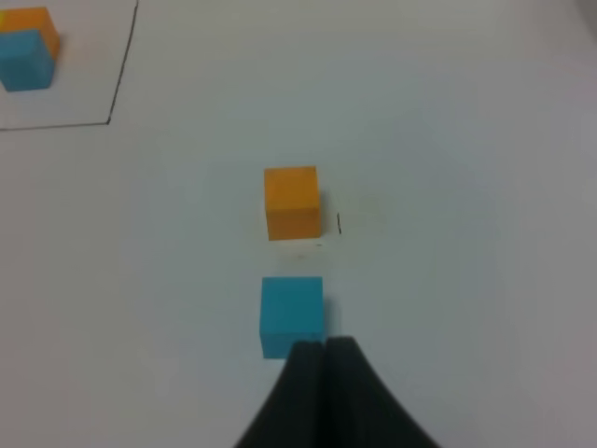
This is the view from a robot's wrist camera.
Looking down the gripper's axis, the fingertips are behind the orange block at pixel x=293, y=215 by 28.3 centimeters.
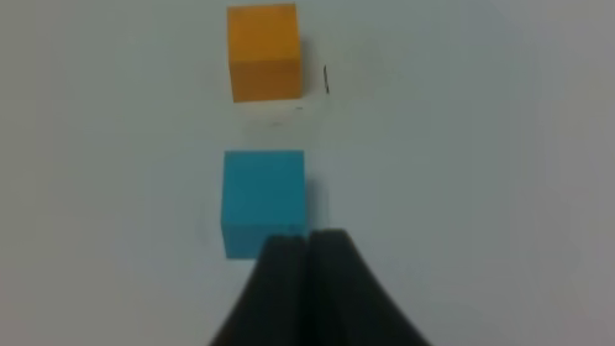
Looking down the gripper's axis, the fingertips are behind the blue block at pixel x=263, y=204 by 20.8 centimeters.
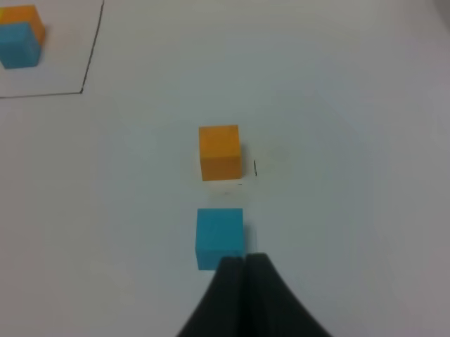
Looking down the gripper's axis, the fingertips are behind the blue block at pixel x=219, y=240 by 20.7 centimeters.
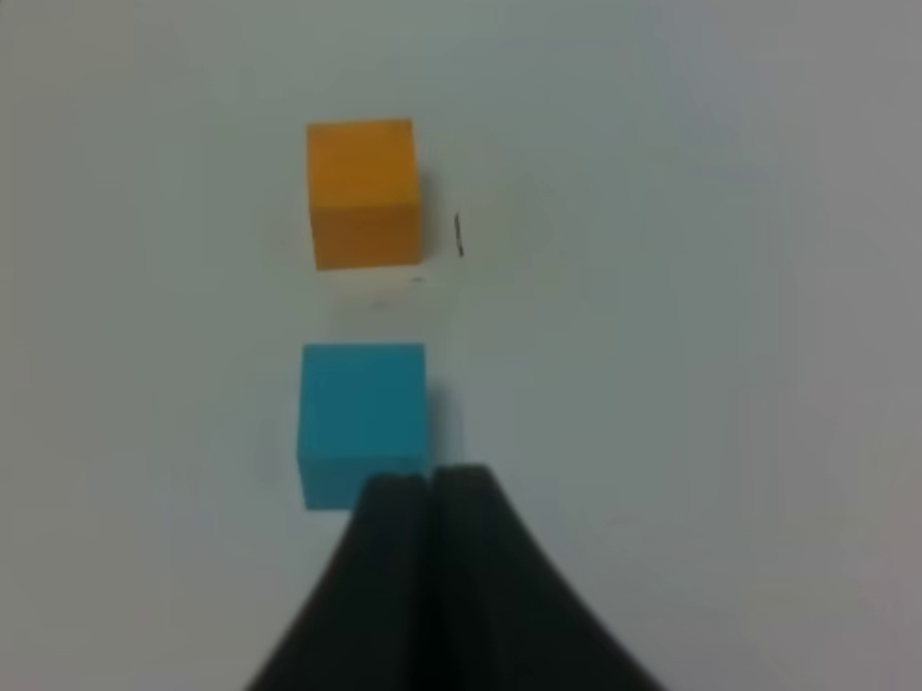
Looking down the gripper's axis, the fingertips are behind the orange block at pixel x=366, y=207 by 28.0 centimeters.
